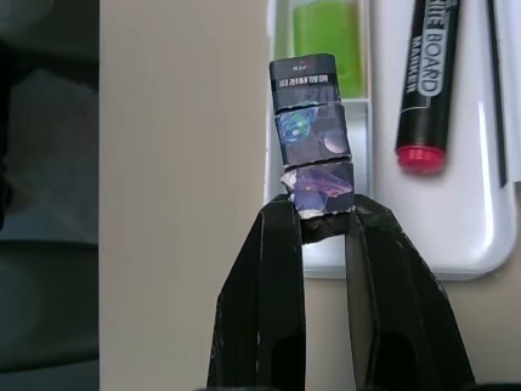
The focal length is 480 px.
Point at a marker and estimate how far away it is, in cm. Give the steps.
Pixel: (424, 123)
Edge pixels: (412, 30), (455, 34)
Span in pixels = √((455 - 412)² + (34 - 30)²) = 43 px
Real span ≈ 1.5 cm
Depth = focal length × real span / span in pixels = 480 × 1.5 / 43 = 16.7 cm
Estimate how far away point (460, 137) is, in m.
0.170
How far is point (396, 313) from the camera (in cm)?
8.3
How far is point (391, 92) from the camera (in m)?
0.177
